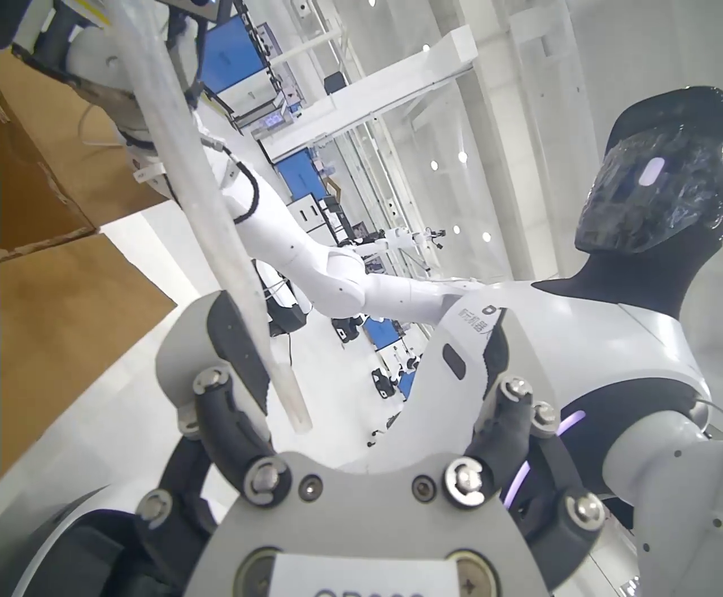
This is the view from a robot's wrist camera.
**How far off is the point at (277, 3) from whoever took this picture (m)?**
4.518 metres

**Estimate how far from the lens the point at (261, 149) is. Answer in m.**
6.034 metres

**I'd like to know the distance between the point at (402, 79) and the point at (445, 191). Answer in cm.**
286.0 centimetres

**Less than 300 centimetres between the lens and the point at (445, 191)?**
No

